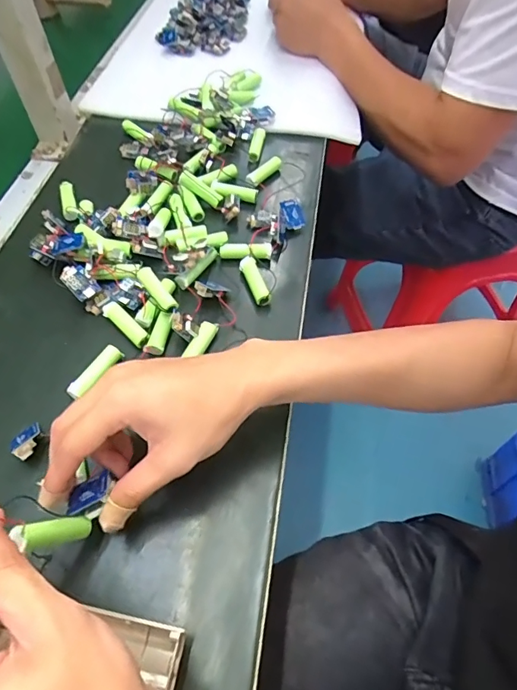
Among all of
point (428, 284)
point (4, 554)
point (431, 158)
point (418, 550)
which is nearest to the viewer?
point (4, 554)

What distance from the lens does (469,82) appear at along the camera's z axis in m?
0.51

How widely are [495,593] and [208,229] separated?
0.41 metres

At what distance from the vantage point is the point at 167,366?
0.28m

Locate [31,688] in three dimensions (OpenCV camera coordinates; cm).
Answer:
(-7.7, 11.5, 15.7)

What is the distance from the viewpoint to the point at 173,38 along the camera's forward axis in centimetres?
65.2

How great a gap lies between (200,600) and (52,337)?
0.24m

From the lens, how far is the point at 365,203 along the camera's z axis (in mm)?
778

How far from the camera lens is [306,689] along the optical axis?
15.63 inches

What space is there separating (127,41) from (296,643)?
2.533 feet

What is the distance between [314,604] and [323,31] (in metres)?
0.68

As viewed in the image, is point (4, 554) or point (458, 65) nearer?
point (4, 554)

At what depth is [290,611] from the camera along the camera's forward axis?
0.42m

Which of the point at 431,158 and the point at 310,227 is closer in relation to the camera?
the point at 310,227

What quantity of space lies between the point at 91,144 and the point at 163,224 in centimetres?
20.5

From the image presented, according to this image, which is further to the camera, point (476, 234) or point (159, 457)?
point (476, 234)

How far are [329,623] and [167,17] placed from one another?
2.663ft

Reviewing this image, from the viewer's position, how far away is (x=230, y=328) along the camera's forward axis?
39.9cm

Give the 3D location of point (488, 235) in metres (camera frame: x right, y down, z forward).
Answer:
(0.387, -0.186, 0.779)

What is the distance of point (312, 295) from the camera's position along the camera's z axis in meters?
1.38

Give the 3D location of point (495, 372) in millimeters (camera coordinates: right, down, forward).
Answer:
(180, 20, 355)

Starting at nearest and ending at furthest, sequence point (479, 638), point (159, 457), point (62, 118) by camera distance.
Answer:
point (159, 457) < point (479, 638) < point (62, 118)

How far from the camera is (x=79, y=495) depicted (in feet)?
0.93
